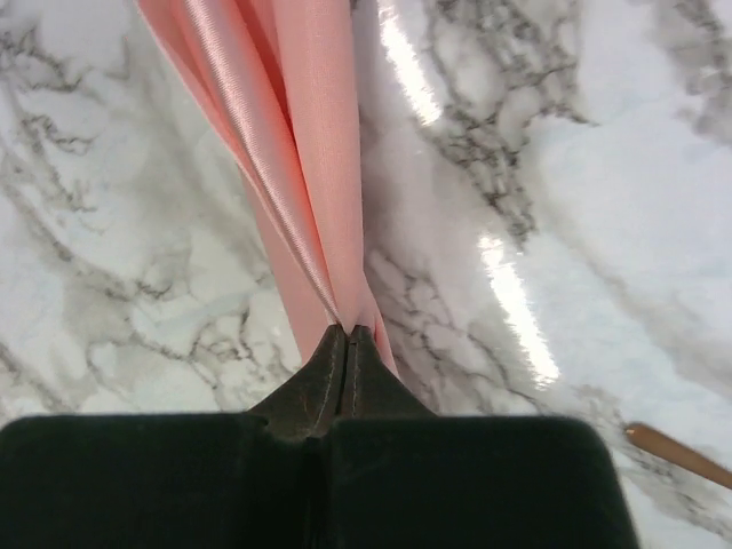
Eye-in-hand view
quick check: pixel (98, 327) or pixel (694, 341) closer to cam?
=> pixel (694, 341)
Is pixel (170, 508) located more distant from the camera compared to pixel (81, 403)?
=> no
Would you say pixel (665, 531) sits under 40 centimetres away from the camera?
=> yes
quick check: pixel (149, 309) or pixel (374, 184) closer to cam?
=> pixel (374, 184)
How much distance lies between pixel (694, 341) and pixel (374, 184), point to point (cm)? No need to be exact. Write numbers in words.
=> sixteen centimetres
